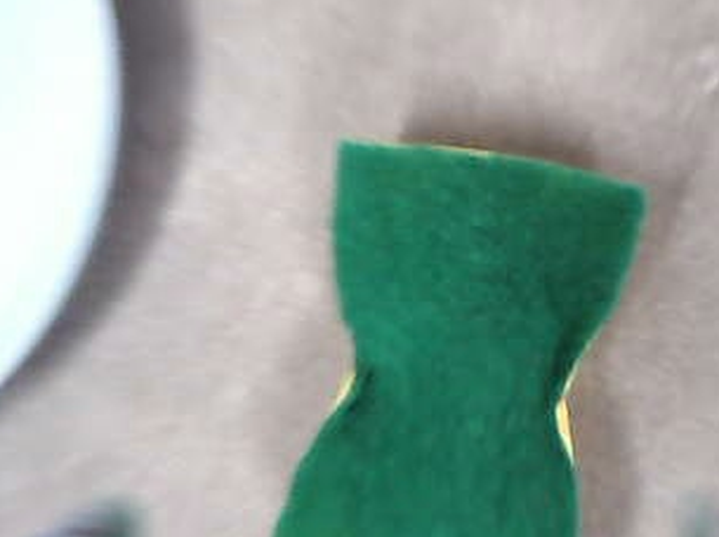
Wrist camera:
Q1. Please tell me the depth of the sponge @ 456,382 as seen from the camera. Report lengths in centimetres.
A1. The camera is 22.4 cm from the sponge @ 456,382.

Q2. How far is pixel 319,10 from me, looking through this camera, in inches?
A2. It's about 10.8 in away.

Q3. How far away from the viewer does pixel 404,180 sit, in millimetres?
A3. Depth: 228 mm.

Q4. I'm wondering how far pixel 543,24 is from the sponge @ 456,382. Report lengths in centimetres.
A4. Straight line: 9.6 cm.

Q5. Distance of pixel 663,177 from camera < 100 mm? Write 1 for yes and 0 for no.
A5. 0

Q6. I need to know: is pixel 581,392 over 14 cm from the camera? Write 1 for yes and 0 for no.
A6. 1

